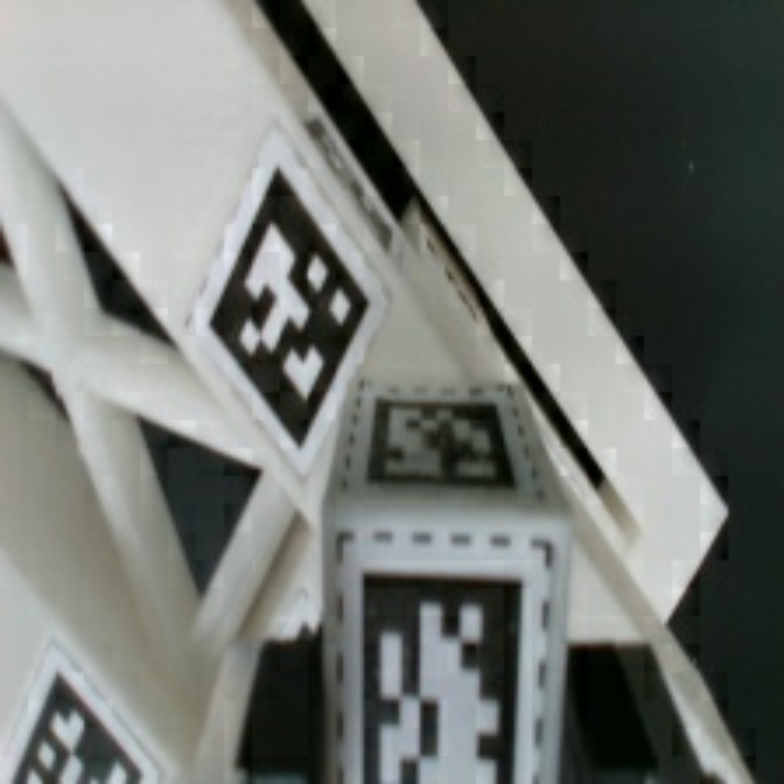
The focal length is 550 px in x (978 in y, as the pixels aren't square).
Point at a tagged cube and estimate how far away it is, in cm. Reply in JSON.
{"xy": [446, 533], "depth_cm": 6.4}
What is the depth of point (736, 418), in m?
0.196
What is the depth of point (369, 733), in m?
0.068
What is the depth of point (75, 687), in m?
0.105
